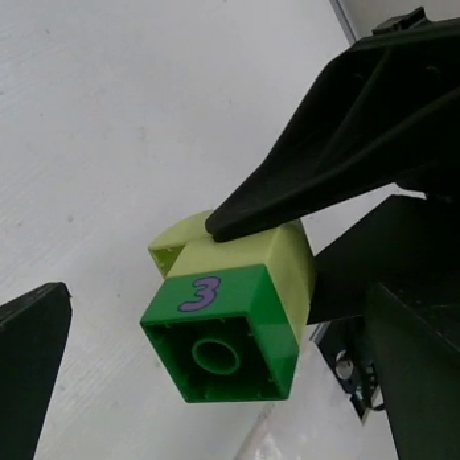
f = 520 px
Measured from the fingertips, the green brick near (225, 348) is 0.017 m away.
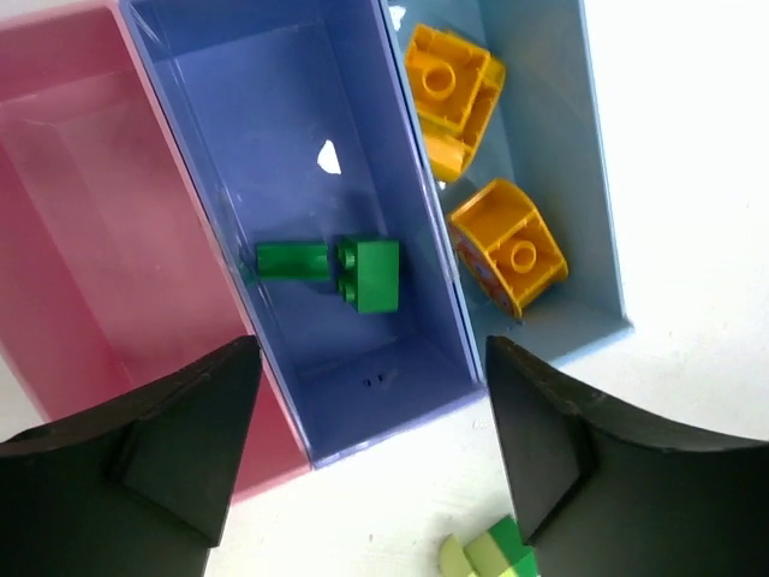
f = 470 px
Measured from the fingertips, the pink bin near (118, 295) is 0.133 m away.
